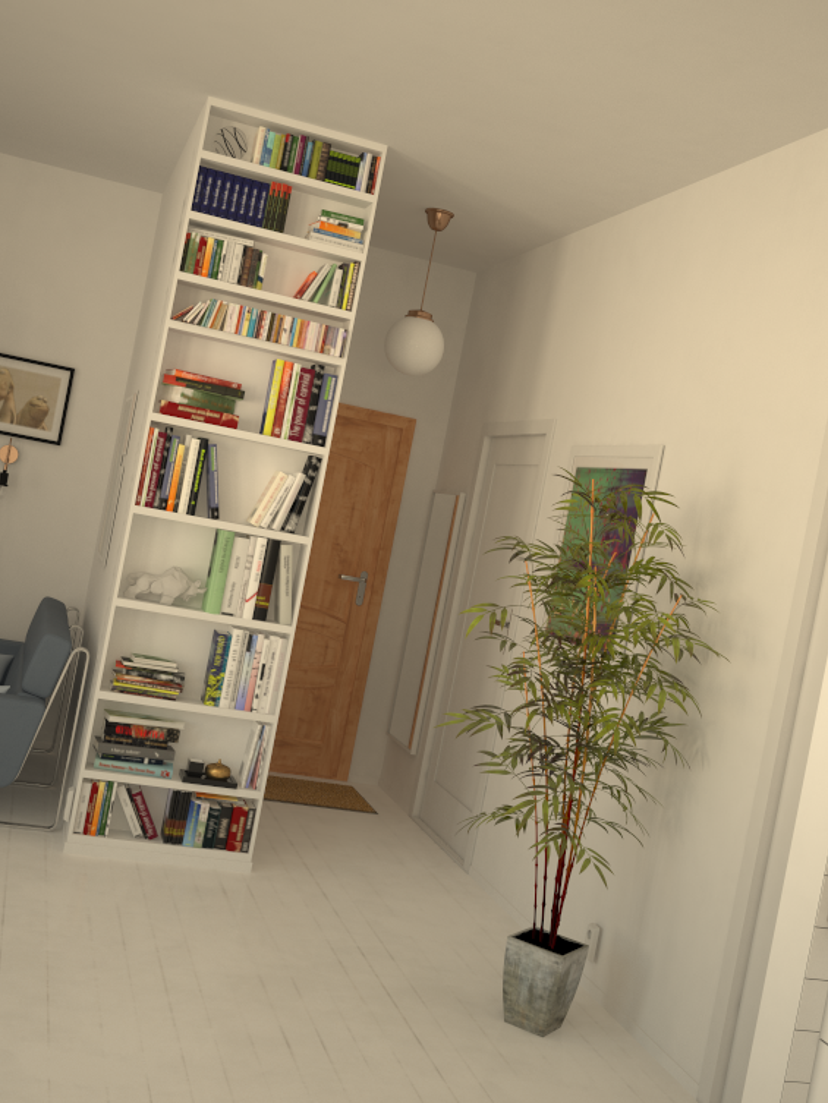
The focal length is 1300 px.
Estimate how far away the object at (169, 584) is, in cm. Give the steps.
Edges: (127, 578), (204, 592)
Physical size ≈ 30.3 cm
Size in pixels = √((204 - 127)² + (592 - 578)²) = 78 px
Depth = focal length · physical size / size in pixels = 1300 · 30.3 / 78 = 505.0 cm
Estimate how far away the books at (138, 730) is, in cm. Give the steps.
Edges: (104, 726), (181, 730)
Physical size ≈ 29.7 cm
Size in pixels = √((181 - 104)² + (730 - 726)²) = 77 px
Depth = focal length · physical size / size in pixels = 1300 · 29.7 / 77 = 501.4 cm
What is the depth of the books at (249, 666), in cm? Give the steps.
Edges: (252, 634), (242, 709)
Physical size ≈ 30.1 cm
Size in pixels = √((252 - 242)² + (709 - 634)²) = 76 px
Depth = focal length · physical size / size in pixels = 1300 · 30.1 / 76 = 514.9 cm
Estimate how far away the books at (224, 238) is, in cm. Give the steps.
Edges: (185, 234), (253, 241)
Physical size ≈ 26.4 cm
Size in pixels = √((253 - 185)² + (241 - 234)²) = 68 px
Depth = focal length · physical size / size in pixels = 1300 · 26.4 / 68 = 504.7 cm
